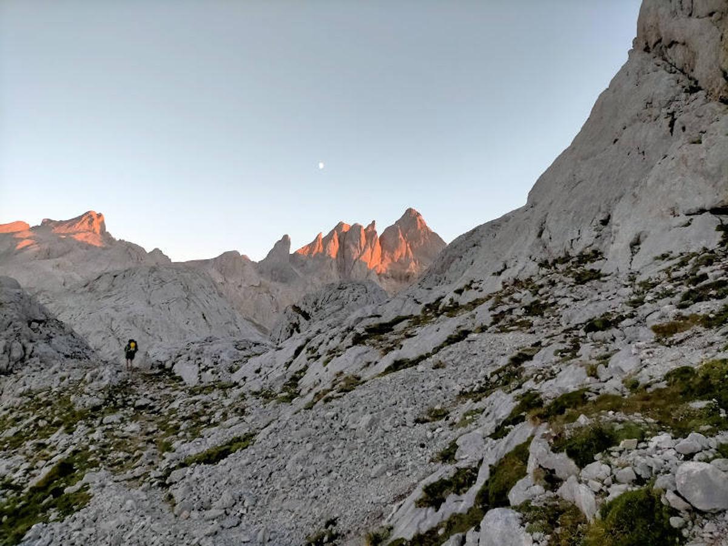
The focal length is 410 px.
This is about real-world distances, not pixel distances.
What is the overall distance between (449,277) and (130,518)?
50943 mm

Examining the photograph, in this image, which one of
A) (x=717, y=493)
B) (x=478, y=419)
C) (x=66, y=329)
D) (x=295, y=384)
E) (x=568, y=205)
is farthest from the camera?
(x=66, y=329)

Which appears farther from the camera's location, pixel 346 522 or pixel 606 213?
pixel 606 213

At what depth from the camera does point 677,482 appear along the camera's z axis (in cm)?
792

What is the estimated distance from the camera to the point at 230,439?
90.4 ft

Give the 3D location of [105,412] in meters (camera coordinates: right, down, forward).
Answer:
(-23.84, 12.83, 37.91)

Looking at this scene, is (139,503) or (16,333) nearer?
(139,503)

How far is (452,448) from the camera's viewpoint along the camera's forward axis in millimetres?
17422

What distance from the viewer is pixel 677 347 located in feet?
51.8

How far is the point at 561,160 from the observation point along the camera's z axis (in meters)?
57.3

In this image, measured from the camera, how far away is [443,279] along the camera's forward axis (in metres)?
64.1

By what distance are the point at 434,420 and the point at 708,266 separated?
19886mm

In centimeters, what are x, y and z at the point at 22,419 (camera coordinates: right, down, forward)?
(-3341, 1434, 4028)

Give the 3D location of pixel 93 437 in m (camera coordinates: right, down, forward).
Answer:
(-20.79, 12.64, 31.58)

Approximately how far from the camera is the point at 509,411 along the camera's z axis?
1708 centimetres

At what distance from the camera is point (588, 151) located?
5294 centimetres

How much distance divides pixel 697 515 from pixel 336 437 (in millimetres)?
17803

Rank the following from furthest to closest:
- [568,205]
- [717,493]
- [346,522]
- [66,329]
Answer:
[66,329] > [568,205] > [346,522] > [717,493]

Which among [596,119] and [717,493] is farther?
[596,119]

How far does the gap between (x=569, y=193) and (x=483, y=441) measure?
4220cm

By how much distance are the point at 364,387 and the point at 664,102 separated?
4590 centimetres

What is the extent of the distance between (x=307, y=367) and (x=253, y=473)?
2087 centimetres

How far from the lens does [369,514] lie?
51.3ft
